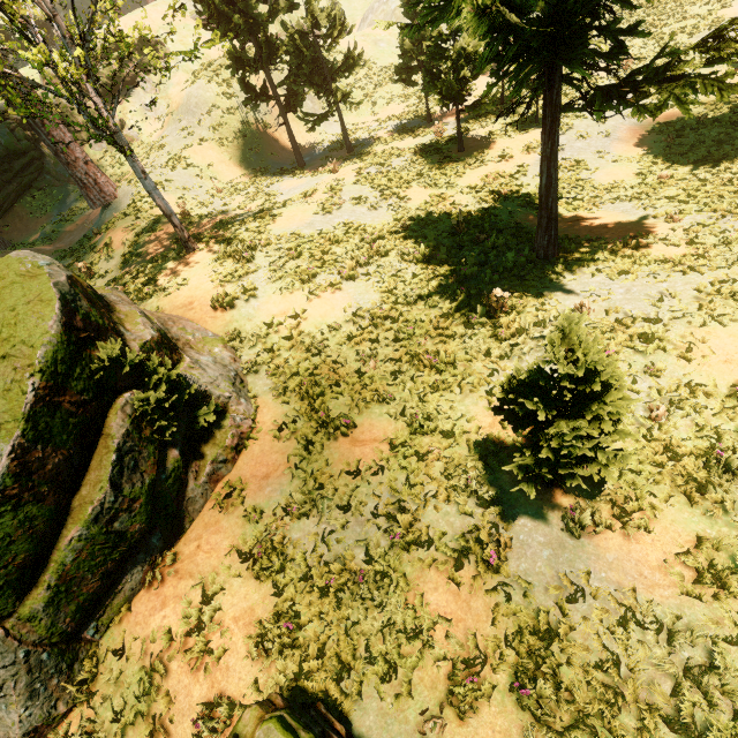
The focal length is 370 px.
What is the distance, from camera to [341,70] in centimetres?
2078

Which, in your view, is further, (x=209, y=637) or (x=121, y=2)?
(x=121, y=2)

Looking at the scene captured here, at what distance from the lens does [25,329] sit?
18.7 ft

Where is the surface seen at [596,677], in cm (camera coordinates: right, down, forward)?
(299, 405, 484)

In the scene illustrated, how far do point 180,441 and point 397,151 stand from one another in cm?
1879

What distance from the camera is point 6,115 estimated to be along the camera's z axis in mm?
26312

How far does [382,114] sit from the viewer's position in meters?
27.5

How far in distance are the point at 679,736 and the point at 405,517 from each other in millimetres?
4091

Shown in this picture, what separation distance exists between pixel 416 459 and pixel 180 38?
4322cm

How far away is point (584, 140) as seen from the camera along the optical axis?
16984 millimetres

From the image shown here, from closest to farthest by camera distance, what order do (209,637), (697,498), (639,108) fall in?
(697,498)
(209,637)
(639,108)

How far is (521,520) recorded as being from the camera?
20.9 feet

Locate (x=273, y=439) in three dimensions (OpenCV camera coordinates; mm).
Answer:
(-2308, 1721, 8953)

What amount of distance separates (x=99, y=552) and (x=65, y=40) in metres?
13.2

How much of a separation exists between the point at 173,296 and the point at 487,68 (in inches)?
623

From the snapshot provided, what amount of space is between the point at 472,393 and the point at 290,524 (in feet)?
16.0

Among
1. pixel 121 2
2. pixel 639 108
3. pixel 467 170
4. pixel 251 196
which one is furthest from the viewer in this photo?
pixel 251 196

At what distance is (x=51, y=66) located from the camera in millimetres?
9602

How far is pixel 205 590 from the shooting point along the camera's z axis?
22.4 feet

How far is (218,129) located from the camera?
79.3ft

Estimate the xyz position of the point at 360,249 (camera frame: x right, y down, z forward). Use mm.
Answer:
(-307, -4232, 13086)

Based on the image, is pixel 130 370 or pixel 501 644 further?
pixel 130 370

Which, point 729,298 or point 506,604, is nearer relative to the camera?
point 506,604
